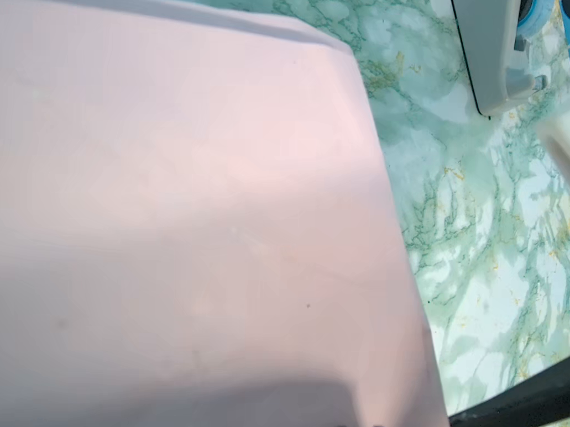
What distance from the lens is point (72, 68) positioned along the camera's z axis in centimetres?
7.7

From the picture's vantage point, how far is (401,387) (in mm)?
108

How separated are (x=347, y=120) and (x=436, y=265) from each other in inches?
6.23

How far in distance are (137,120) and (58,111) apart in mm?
12

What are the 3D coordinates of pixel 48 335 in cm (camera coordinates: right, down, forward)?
(-3.7, 1.9, 6.7)

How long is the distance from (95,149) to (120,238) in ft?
0.051

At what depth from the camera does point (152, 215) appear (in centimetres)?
7.7

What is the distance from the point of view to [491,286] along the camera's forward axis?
269 mm

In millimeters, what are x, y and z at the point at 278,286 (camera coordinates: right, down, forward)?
(-1, 16, 89)

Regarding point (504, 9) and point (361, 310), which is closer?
point (361, 310)

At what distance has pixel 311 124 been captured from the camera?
0.342 ft

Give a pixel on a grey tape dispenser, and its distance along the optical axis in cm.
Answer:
(491,24), 26.9 cm

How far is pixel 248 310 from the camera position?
8.4cm

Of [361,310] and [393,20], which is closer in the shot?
[361,310]

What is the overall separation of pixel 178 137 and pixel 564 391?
0.123m

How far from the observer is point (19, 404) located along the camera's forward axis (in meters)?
0.065

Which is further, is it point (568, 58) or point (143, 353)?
point (568, 58)

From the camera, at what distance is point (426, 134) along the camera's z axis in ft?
0.816
